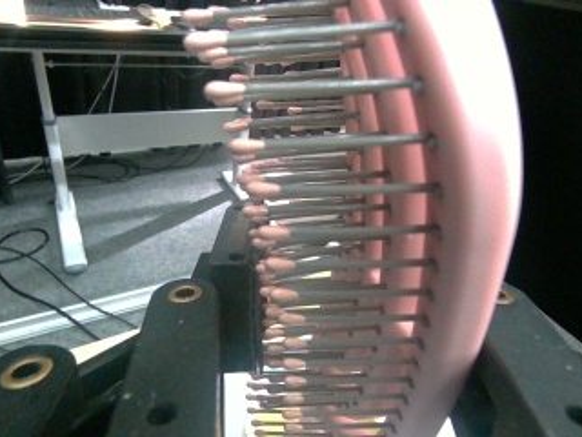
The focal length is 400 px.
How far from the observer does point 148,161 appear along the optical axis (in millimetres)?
1992

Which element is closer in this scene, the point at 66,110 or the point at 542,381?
the point at 542,381

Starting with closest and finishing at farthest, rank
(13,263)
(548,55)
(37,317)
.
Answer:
(548,55) → (37,317) → (13,263)

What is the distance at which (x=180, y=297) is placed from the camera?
0.072 meters

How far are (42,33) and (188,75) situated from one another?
100.9cm

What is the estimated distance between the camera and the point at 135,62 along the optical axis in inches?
63.40

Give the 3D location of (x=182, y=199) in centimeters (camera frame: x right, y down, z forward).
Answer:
(-48.7, -8.5, 176.2)

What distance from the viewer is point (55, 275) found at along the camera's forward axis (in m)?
1.268

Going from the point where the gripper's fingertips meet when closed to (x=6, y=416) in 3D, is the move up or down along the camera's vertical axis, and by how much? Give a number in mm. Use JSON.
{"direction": "down", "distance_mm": 17}

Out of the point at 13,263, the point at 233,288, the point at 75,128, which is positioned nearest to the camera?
the point at 233,288

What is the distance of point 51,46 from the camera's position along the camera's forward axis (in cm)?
79.6

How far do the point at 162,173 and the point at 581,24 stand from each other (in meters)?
1.647

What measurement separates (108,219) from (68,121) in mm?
397

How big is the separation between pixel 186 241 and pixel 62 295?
18.48 inches

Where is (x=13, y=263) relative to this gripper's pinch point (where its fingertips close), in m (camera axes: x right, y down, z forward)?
(-0.936, 0.142, 1.174)

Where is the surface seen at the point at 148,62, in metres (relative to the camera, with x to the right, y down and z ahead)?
(-0.599, -0.651, 1.633)

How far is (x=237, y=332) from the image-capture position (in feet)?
0.265

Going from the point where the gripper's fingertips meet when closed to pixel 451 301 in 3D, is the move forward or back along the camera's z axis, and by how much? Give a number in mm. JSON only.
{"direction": "back", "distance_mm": 55}

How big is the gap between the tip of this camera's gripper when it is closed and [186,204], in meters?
1.685

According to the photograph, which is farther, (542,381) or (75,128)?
(75,128)

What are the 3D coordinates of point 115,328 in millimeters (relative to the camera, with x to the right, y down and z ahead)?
(-520, 326, 1149)

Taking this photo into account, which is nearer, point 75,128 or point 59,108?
point 75,128

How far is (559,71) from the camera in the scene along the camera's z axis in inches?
37.05

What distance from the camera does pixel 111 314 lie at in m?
1.191

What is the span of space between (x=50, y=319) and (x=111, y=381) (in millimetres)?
1293

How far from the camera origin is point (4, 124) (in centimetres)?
155.6

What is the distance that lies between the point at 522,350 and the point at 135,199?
1.797 meters
